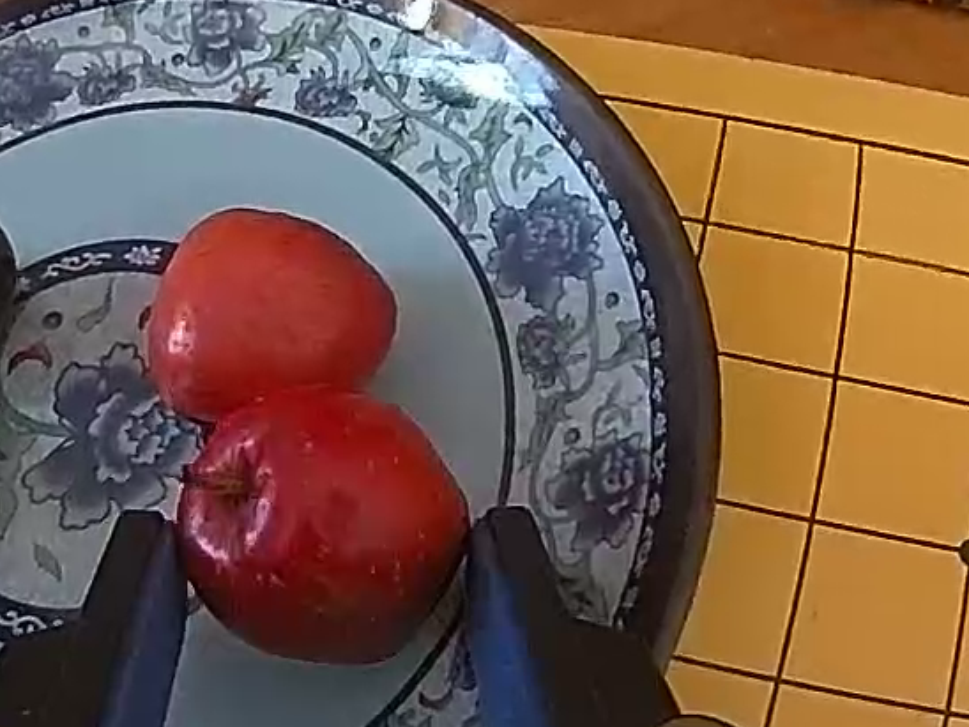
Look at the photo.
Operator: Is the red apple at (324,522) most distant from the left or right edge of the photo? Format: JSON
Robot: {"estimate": "right"}
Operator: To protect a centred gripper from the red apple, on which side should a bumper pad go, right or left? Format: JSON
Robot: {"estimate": "left"}
